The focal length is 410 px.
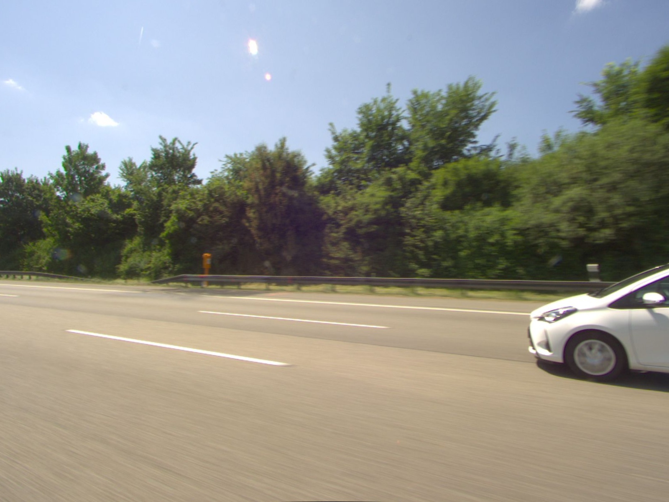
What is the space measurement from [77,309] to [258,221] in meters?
17.0

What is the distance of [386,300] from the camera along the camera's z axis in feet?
50.4

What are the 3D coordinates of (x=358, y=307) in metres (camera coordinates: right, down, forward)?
(0.75, 1.75, 13.12)

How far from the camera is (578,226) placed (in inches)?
751

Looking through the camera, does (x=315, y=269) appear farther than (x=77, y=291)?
Yes

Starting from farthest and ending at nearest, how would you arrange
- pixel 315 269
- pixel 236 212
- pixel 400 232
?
1. pixel 236 212
2. pixel 315 269
3. pixel 400 232

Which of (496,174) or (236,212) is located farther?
(236,212)

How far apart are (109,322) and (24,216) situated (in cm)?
5152

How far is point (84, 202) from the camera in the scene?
41944 millimetres

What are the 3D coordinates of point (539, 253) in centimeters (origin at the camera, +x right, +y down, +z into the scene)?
(992, 11, 1997)

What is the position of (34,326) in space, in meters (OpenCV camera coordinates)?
(-6.96, 1.69, 9.42)

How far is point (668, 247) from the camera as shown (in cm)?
1687

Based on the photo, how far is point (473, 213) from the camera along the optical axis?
2242 cm

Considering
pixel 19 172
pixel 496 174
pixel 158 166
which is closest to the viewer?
pixel 496 174

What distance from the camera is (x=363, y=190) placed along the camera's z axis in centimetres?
2839

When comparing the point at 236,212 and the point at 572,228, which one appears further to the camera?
the point at 236,212

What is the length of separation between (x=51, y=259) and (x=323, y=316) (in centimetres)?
4443

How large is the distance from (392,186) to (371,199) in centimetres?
179

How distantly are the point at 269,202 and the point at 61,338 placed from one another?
22146mm

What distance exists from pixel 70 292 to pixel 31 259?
33.7m

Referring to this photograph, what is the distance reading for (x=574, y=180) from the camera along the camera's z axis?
67.7ft

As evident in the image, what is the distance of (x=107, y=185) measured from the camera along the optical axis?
151 feet

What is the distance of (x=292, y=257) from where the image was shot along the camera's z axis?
95.0 ft
